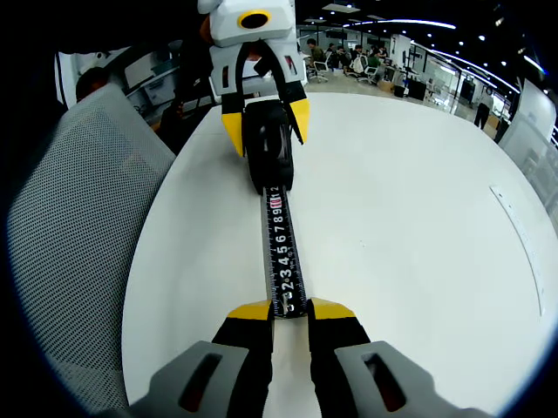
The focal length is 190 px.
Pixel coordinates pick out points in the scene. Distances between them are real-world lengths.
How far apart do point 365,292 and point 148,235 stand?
0.759ft

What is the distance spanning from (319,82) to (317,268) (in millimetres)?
4132

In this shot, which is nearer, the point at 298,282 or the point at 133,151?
the point at 298,282

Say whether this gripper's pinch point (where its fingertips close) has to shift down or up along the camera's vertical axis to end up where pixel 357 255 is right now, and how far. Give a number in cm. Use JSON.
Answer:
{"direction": "up", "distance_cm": 2.7}

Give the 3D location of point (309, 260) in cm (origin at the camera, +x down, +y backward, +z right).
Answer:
(3.8, -14.7, 2.0)

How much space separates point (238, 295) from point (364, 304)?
9.8 cm

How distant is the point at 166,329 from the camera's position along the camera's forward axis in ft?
0.36

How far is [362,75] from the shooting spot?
3242 mm

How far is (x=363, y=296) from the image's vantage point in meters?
0.12

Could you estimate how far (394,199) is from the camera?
0.598 ft

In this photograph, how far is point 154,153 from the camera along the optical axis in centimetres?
24.1

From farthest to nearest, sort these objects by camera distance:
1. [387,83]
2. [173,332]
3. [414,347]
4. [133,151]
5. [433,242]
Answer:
[387,83], [133,151], [433,242], [173,332], [414,347]

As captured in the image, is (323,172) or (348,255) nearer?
(348,255)

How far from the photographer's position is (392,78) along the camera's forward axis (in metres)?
2.73

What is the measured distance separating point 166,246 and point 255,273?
10.3 centimetres

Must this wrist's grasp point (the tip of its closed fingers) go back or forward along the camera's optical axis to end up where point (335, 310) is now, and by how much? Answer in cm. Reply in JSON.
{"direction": "back", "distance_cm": 3.7}

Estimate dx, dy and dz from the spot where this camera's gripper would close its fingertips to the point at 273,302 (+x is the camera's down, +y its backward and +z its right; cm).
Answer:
(-0.4, 1.5, -1.2)

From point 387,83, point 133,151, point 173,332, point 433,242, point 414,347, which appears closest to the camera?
point 414,347

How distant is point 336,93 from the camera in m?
0.46

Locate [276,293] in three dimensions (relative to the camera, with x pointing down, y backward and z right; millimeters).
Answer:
(53, -117, -6)

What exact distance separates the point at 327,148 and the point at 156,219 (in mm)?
250

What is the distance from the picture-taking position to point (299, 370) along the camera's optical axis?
0.303 feet

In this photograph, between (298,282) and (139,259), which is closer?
(298,282)

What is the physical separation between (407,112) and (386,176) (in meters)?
0.37

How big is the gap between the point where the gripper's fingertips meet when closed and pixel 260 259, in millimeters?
43

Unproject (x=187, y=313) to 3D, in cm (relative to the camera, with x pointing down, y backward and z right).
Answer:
(8.1, -12.1, -8.0)

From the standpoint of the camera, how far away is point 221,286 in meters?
0.14
